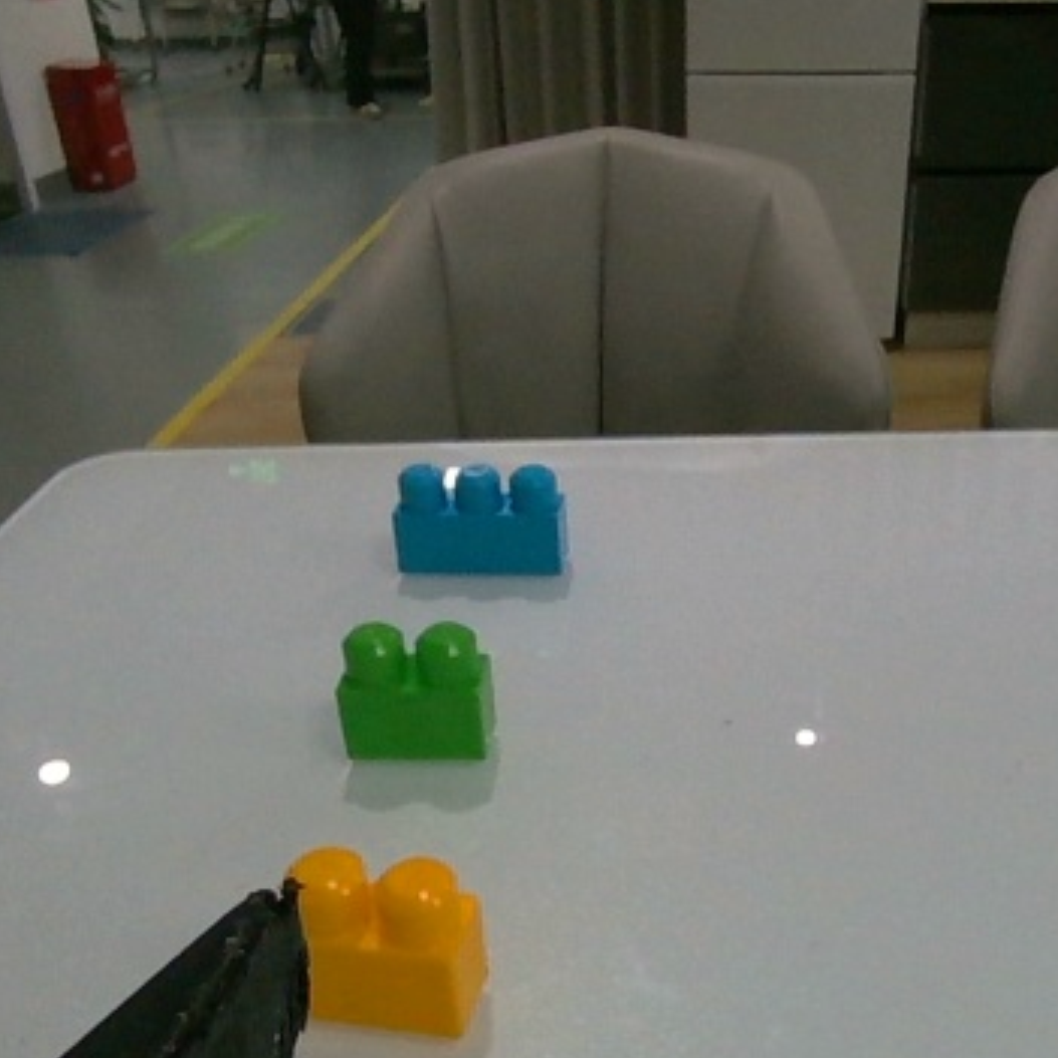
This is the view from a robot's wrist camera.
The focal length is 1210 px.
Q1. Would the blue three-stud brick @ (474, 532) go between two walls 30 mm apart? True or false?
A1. False

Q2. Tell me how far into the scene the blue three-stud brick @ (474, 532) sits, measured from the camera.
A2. The estimated depth of the blue three-stud brick @ (474, 532) from the camera is 68.9 cm.

